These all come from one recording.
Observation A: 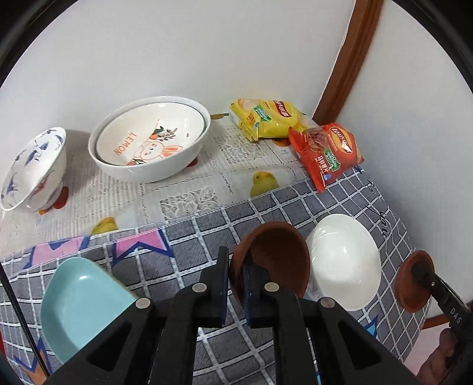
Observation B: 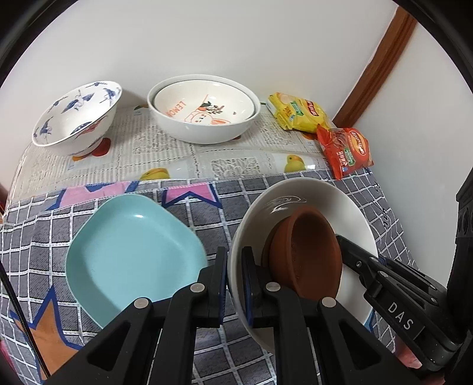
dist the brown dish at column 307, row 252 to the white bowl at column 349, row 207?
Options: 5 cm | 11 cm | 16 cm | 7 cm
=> 5 cm
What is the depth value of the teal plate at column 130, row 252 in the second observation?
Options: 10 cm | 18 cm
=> 18 cm
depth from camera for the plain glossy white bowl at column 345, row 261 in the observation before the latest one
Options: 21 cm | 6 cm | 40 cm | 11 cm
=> 21 cm
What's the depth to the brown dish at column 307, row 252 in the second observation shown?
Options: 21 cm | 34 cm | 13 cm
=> 13 cm
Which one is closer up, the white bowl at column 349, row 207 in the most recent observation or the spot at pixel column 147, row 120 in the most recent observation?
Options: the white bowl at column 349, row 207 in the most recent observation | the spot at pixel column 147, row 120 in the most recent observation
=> the white bowl at column 349, row 207 in the most recent observation
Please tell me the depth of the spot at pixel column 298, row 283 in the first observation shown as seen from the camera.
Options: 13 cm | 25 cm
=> 13 cm
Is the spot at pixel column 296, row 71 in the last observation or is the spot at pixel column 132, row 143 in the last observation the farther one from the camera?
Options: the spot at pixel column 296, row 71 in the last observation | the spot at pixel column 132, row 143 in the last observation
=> the spot at pixel column 296, row 71 in the last observation
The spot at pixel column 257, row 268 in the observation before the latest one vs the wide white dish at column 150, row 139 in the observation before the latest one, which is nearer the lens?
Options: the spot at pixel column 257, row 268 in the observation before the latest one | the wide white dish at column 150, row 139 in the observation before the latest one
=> the spot at pixel column 257, row 268 in the observation before the latest one
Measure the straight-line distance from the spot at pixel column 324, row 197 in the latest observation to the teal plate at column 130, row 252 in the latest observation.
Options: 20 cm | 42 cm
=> 20 cm
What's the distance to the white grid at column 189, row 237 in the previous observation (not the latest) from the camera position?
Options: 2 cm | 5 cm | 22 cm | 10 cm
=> 22 cm
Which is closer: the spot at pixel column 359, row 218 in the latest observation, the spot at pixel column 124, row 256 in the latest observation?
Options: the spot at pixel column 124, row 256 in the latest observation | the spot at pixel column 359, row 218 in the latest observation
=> the spot at pixel column 359, row 218 in the latest observation
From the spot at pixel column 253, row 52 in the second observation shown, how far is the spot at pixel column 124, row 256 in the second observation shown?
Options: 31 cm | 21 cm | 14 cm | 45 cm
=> 45 cm
